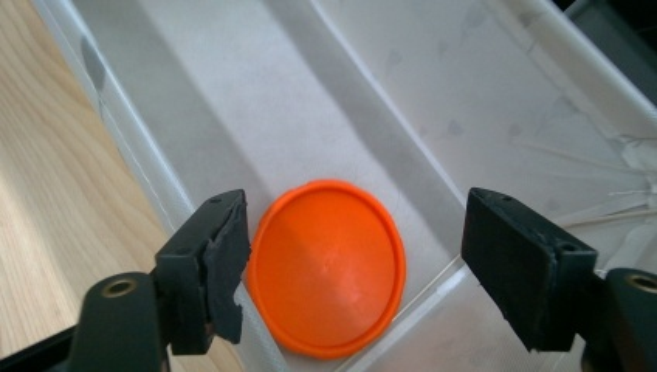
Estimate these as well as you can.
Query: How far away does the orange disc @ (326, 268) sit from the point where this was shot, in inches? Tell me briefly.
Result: The orange disc @ (326, 268) lies at roughly 11.6 in from the camera.
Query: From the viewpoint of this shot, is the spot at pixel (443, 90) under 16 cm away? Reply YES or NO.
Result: NO
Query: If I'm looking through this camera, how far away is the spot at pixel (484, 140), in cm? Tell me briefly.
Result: The depth of the spot at pixel (484, 140) is 32.9 cm.
